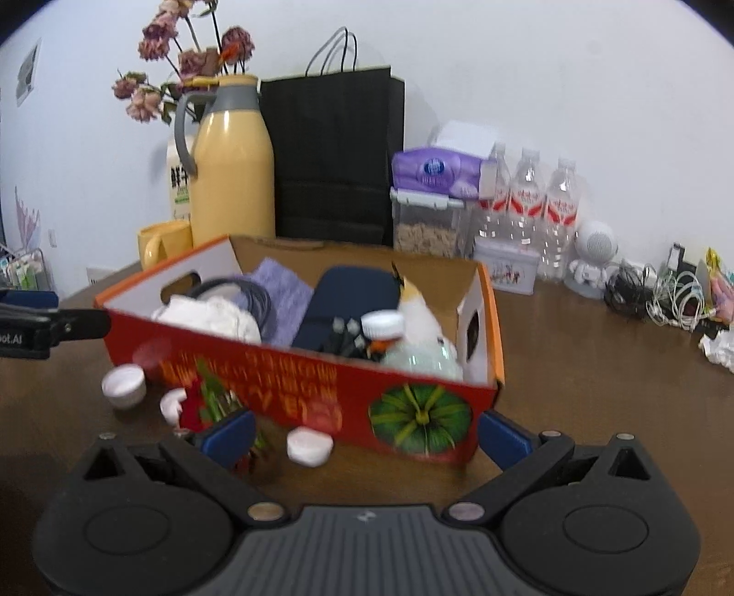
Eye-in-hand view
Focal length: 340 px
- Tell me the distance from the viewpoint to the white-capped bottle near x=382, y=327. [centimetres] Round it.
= 23
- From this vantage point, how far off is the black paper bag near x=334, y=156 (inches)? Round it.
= 20
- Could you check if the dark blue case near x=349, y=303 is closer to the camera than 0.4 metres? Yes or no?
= Yes.
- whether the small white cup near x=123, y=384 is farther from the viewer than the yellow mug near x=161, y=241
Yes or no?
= No.
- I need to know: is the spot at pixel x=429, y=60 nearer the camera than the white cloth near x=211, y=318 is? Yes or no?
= No.
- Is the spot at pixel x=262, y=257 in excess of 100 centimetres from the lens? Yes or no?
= No.
